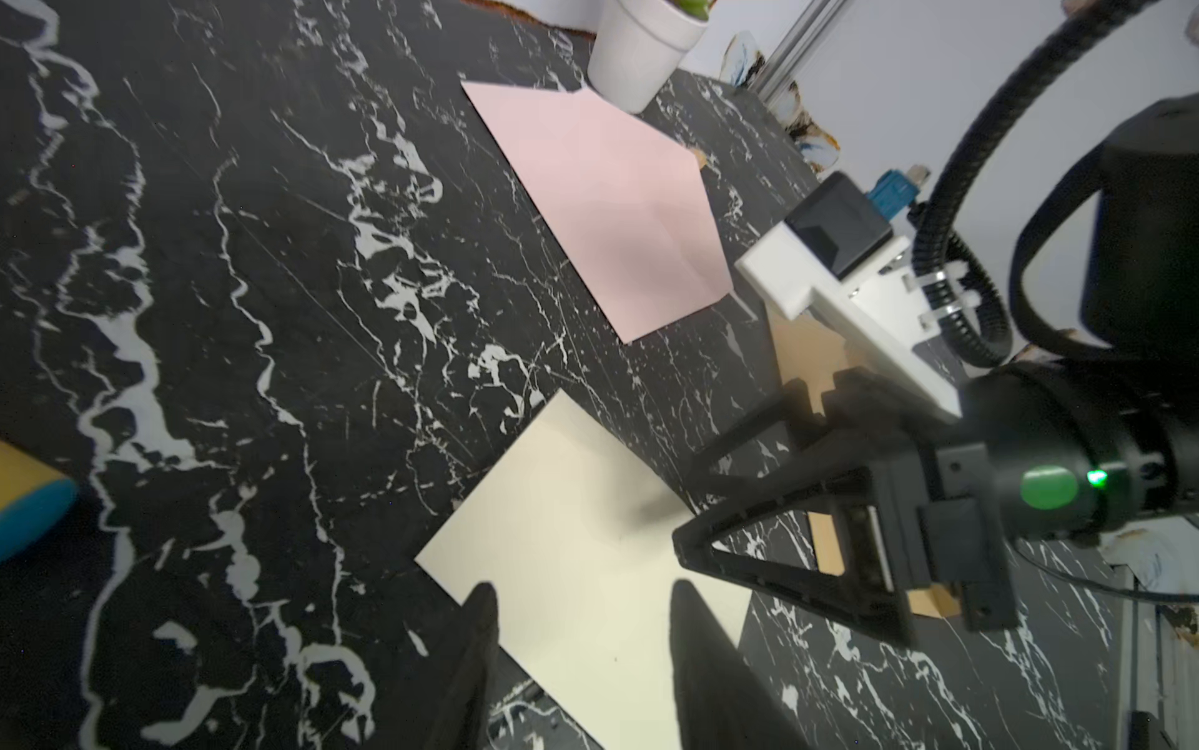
* **physical length of the pink envelope:** 21 centimeters
